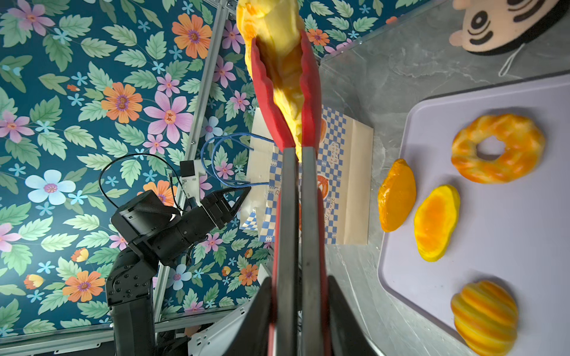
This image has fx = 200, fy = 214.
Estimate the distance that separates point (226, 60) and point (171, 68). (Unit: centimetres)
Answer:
It comes to 17.6 centimetres.
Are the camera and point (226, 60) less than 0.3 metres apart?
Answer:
no
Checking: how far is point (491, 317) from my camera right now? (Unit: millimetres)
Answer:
259 millimetres from the camera.
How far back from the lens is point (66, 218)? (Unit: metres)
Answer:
It's roughly 0.553 metres from the lens.
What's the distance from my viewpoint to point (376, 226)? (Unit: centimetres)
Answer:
That's 46.8 centimetres.
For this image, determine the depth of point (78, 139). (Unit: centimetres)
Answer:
Maybe 54.2 centimetres.
